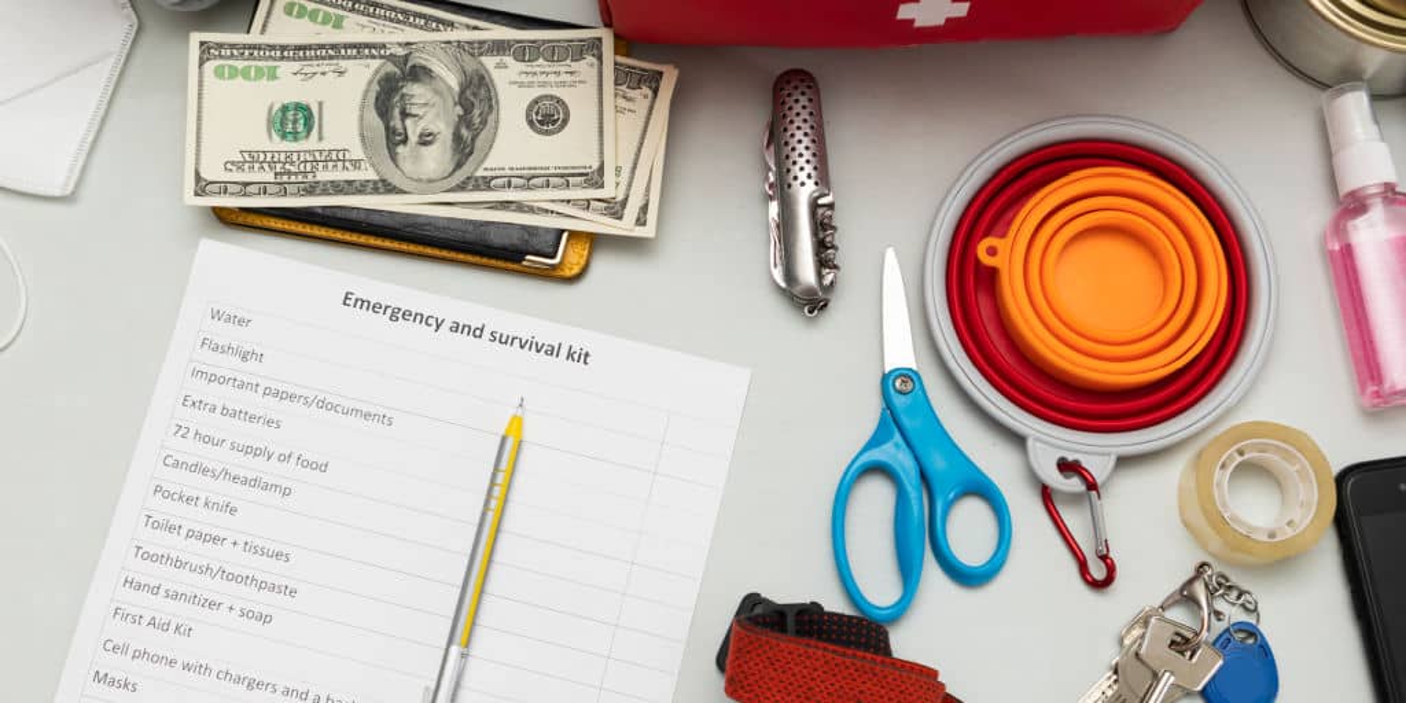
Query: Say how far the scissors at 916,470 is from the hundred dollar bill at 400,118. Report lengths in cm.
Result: 23.4
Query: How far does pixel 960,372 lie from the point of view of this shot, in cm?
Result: 57.0
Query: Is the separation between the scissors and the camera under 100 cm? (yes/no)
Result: Yes.
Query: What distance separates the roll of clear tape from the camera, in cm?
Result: 56.6
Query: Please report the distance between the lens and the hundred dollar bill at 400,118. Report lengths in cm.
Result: 58.8
